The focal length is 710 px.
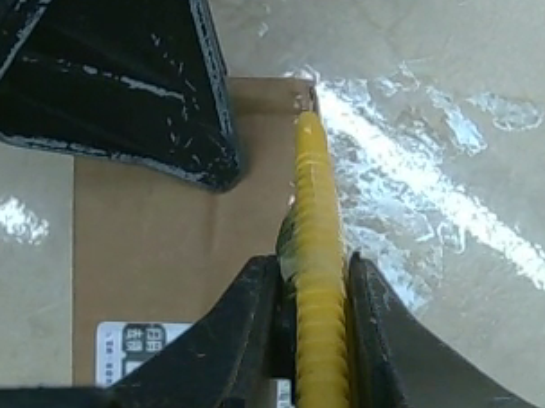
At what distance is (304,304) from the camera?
4.82 inches

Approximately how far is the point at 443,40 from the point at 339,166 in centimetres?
6.7

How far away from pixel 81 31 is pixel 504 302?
0.21m

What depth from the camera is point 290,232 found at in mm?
145

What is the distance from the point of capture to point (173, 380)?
0.09 meters

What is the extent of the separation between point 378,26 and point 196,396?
22.9 centimetres

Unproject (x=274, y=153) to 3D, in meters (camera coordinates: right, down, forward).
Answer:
(0.001, -0.015, 0.212)

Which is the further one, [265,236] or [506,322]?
[506,322]

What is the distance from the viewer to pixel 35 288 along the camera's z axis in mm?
291

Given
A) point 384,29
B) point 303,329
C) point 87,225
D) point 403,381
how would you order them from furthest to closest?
point 384,29 → point 87,225 → point 303,329 → point 403,381

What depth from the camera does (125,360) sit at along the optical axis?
213mm

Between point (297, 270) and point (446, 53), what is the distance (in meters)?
0.18

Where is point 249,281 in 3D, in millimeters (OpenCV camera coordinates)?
(-4, 14, 129)

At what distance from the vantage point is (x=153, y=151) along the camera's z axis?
19.3 centimetres

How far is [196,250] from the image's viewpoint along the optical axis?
0.697ft

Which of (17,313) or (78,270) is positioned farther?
(17,313)

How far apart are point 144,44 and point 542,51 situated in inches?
7.20

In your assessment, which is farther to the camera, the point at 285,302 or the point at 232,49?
the point at 232,49

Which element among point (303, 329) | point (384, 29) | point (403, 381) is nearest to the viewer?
point (403, 381)

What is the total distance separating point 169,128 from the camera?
0.19 meters

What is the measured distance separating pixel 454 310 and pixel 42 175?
6.95 inches

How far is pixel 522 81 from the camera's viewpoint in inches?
11.22

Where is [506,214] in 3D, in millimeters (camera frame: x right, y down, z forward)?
(98, 4, 290)
